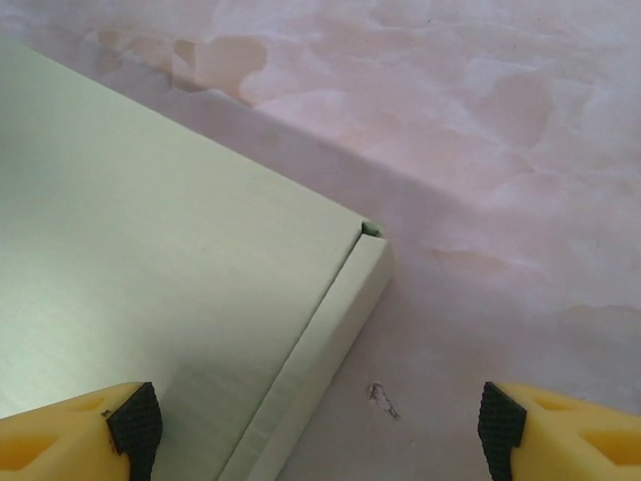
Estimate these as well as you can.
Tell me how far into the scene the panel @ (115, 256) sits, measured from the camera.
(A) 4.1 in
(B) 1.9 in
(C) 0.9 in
A
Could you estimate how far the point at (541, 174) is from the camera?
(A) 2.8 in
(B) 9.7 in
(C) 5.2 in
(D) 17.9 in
C
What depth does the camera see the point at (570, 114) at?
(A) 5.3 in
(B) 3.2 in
A
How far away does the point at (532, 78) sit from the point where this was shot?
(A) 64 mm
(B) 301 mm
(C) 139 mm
C
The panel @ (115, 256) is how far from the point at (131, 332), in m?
0.019 m
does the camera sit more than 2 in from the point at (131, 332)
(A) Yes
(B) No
A
